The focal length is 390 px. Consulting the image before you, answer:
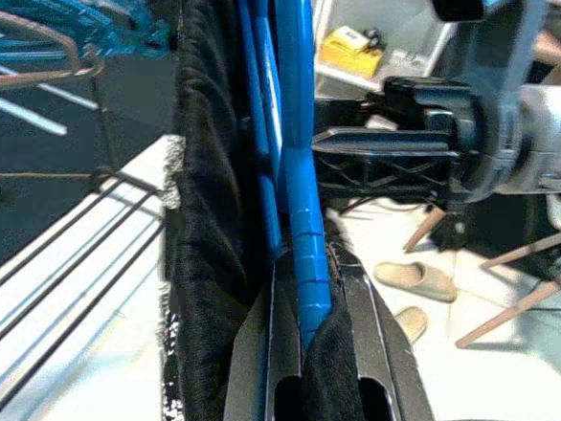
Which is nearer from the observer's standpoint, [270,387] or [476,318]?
[270,387]

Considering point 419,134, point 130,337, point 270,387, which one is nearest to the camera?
point 270,387

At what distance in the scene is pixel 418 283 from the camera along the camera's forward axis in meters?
1.06

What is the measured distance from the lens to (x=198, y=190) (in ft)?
0.33

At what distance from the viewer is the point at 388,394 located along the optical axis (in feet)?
0.20

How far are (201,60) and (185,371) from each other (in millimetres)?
106

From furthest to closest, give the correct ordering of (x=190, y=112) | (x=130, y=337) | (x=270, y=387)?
(x=130, y=337) > (x=190, y=112) > (x=270, y=387)

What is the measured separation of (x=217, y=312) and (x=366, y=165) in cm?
9.1

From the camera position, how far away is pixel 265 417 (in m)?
0.06

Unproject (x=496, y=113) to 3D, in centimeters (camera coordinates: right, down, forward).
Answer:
(9.1, -4.1, 16.4)

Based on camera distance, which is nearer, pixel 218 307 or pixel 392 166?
pixel 218 307

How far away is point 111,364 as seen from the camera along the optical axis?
0.83 meters

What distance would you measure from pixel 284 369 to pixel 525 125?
170 millimetres

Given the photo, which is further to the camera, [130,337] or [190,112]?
[130,337]

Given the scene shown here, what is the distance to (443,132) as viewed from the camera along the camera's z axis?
16.4 centimetres

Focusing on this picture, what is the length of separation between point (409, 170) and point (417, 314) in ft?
3.12

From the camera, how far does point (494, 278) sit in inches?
45.78

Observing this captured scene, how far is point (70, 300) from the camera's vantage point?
899 millimetres

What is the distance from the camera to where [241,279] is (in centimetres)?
9.6

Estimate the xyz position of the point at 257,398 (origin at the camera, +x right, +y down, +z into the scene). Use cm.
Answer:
(-0.4, 3.0, 6.3)

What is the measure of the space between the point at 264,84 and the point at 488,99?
9.8 cm

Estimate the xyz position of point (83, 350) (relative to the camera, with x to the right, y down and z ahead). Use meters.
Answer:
(-0.425, 0.303, 0.841)
